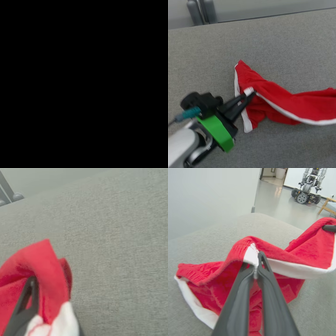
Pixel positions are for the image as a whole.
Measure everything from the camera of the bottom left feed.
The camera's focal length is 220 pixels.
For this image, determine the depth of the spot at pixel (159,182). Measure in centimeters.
I'd say 33.9 centimeters.
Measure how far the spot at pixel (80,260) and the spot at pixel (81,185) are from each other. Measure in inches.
7.3 inches
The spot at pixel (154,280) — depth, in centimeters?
It's roughly 23.5 centimeters from the lens.
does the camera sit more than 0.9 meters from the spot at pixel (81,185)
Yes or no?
No.
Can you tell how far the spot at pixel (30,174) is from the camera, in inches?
Maybe 28.0 inches.
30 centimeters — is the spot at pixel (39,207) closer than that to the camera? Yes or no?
No.
